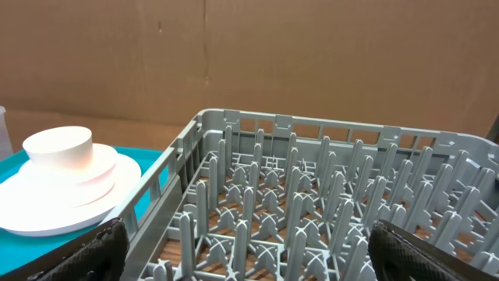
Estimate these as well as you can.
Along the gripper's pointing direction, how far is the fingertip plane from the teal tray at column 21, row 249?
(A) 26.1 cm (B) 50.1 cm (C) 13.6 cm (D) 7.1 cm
(C) 13.6 cm
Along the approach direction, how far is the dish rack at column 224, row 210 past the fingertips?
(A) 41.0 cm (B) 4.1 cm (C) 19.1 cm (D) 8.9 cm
(C) 19.1 cm
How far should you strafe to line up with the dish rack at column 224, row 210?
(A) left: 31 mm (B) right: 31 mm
(A) left: 31 mm
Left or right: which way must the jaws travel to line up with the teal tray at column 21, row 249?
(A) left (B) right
(A) left
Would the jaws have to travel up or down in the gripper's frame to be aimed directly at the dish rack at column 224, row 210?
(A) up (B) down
(B) down
